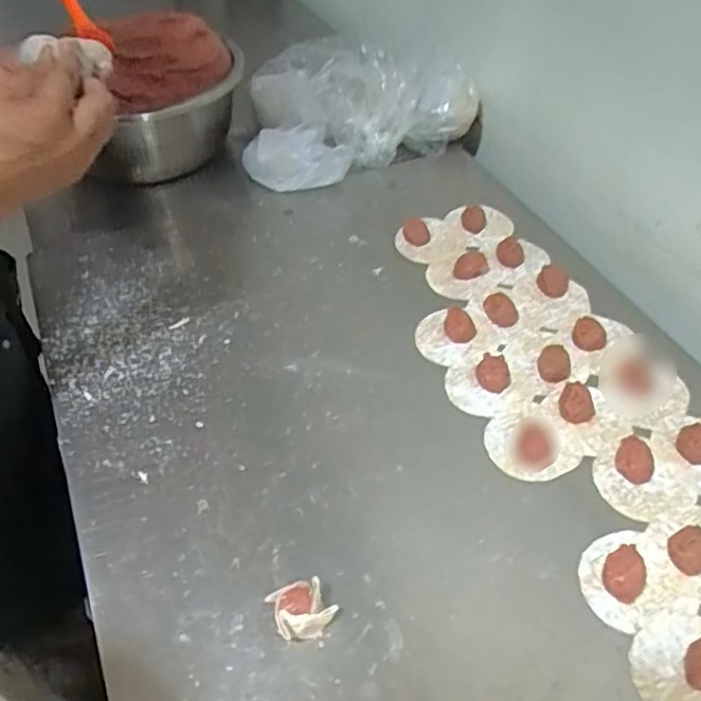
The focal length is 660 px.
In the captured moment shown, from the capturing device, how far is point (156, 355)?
0.673m

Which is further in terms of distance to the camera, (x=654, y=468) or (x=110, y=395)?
(x=110, y=395)

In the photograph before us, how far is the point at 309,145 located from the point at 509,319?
1.097 ft

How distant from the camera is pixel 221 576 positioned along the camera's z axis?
1.691ft

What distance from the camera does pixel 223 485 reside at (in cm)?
56.9

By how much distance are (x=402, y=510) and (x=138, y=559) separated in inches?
8.55

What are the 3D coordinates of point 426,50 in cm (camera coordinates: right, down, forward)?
(9.7, -38.3, 83.7)

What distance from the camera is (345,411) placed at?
618mm

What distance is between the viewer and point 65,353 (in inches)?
26.62

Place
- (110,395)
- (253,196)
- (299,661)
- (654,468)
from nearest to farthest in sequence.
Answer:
(299,661) < (654,468) < (110,395) < (253,196)

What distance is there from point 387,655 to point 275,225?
1.681 feet

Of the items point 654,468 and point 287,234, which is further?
point 287,234

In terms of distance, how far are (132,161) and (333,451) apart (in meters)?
0.459

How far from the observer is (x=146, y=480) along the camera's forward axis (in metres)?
0.576

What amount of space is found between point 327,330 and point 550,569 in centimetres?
32.0

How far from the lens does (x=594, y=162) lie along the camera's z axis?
1.025m

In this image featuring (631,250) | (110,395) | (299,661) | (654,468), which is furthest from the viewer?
(631,250)

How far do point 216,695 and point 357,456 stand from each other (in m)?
0.218

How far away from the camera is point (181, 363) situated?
0.664m

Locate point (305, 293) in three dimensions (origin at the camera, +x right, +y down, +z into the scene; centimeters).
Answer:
(-5.0, -6.2, 72.3)

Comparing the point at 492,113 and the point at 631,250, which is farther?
the point at 492,113

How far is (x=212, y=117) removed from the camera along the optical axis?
83.1 cm

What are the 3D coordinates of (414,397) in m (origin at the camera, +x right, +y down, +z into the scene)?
(0.061, 0.045, 0.629)
